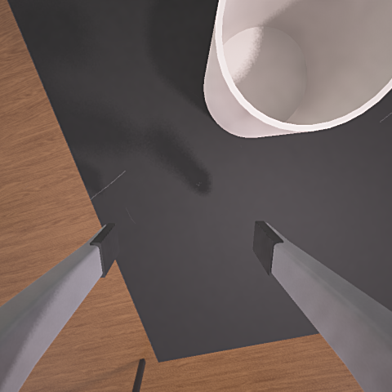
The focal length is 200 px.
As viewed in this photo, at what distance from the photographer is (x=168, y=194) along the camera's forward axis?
208mm

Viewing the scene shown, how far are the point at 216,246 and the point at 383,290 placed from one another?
0.614 feet

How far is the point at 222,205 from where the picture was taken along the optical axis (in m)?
0.212

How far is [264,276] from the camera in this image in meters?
0.233

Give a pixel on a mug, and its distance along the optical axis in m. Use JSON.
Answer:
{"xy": [306, 61], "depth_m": 0.178}

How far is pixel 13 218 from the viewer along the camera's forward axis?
44.66 inches

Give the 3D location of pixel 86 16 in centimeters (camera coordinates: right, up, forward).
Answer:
(-9.5, 15.4, 16.8)

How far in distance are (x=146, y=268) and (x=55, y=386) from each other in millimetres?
2095

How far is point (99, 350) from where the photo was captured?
137.9 centimetres

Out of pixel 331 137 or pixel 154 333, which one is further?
pixel 154 333

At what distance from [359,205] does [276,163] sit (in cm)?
9.3

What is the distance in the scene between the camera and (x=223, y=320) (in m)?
0.247

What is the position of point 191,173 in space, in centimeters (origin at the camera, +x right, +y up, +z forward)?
(-0.6, 2.2, 20.3)

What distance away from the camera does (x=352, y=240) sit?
0.737ft

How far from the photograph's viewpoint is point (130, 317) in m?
1.316

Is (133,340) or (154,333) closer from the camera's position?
(154,333)

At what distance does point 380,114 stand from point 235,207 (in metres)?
0.149

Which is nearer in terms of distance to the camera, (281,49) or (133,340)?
(281,49)
